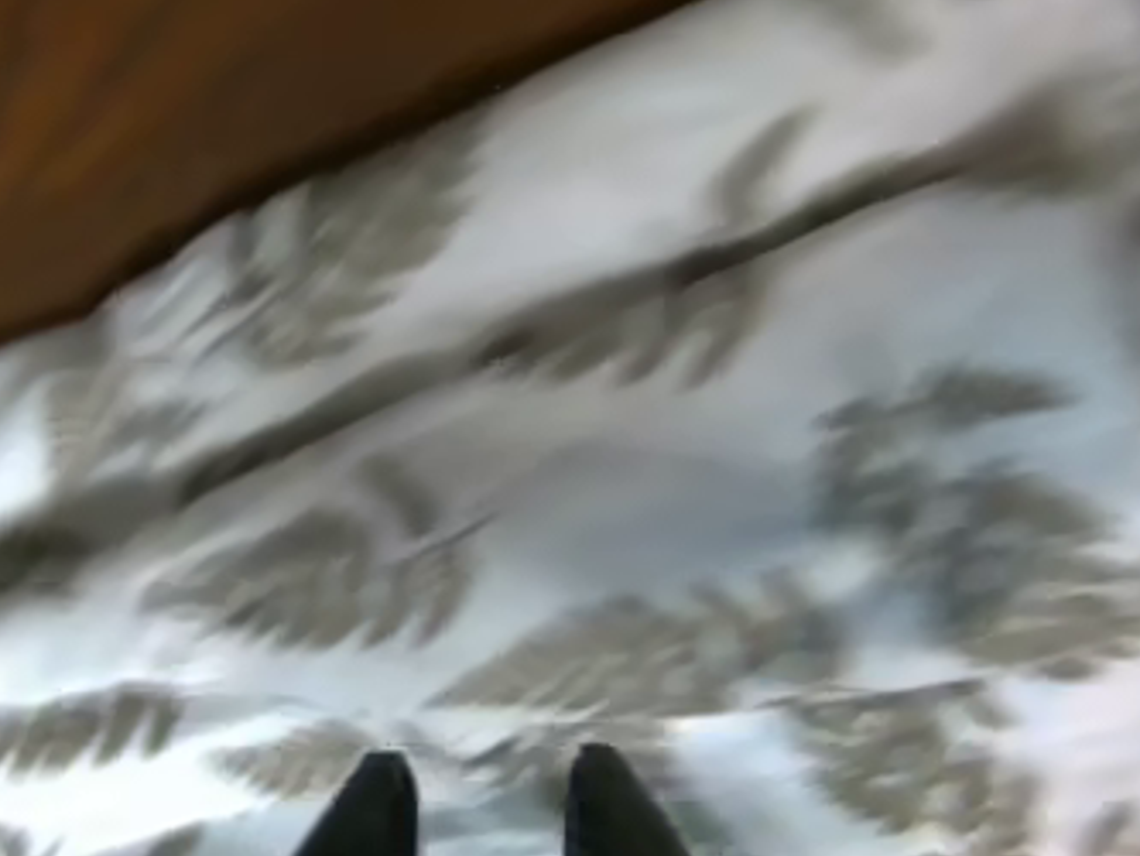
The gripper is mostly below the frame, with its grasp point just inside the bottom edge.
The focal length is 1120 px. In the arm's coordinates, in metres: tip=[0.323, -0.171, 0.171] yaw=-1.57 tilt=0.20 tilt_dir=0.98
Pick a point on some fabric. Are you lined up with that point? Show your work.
Fabric: at (710, 429)
Spot straight below the gripper: (618, 344)
Error right in the image ≈ 0.022 m
Error up in the image ≈ -0.018 m
Image right, in the arm's axes = (cos(yaw), sin(yaw)) = (cos(-1.57), sin(-1.57)) = (0.001, -1.000)
Image up, in the arm's axes = (-sin(yaw), cos(yaw)) = (1.000, 0.001)
Move = error right × image right + error up × image up = 0.022 × (0.001, -1.000) + (-0.018) × (1.000, 0.001) = (-0.018, -0.022) m
New position = tip + move = (0.323, -0.171) + (-0.018, -0.022) = (0.305, -0.193) m
Length of the move = √((-0.018)² + (-0.022)²) = 0.028 m
Lined up (within 0.02 m)? 0.028 ≥ 0.02, so no
